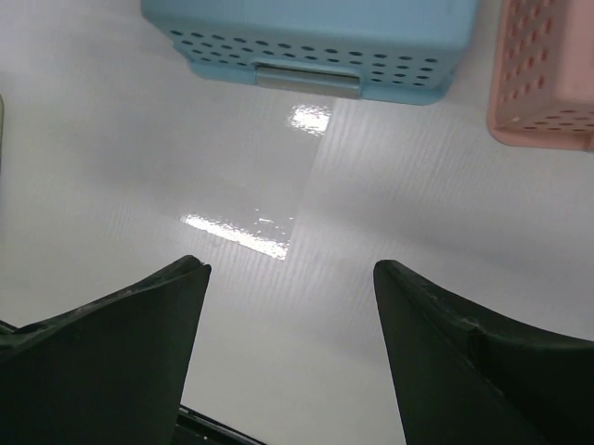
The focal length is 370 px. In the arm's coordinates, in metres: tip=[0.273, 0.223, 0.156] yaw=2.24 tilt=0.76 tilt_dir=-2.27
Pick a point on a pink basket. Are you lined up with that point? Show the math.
Pink basket: pixel (541, 107)
Where the gripper would land, going straight down: (330, 225)
Gap right in the image ≈ 0.119 m
Gap up in the image ≈ 0.076 m
Image right, in the arm's axes = (cos(yaw), sin(yaw)) = (cos(2.24), sin(2.24)) = (-0.620, 0.784)
Image up, in the arm's axes = (-sin(yaw), cos(yaw)) = (-0.784, -0.620)
Move = gap right × image right + gap up × image up = 0.119 × (-0.620, 0.784) + 0.076 × (-0.784, -0.620) = (-0.133, 0.046) m
Target = tip + move = (0.273, 0.223) + (-0.133, 0.046) = (0.140, 0.269) m
Distance to move = √((-0.133)² + 0.046²) = 0.141 m
Lined up (within 0.02 m)? 0.141 ≥ 0.02, so no
